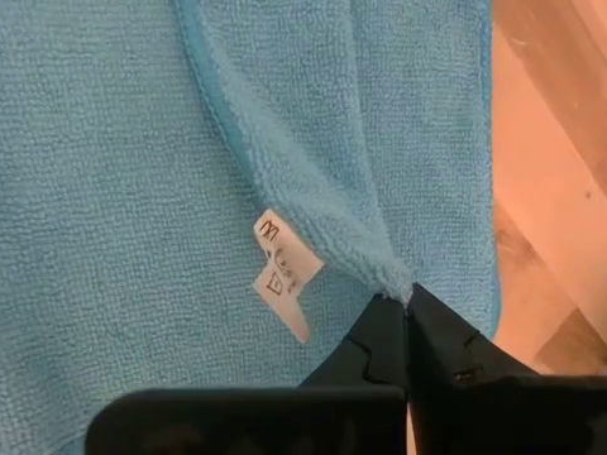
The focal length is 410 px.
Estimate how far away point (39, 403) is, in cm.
11.3
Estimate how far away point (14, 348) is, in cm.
11.0
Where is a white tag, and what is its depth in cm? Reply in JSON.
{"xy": [294, 266], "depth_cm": 12.8}
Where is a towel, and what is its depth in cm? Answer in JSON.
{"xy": [156, 118], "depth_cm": 11.8}
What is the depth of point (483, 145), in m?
0.157
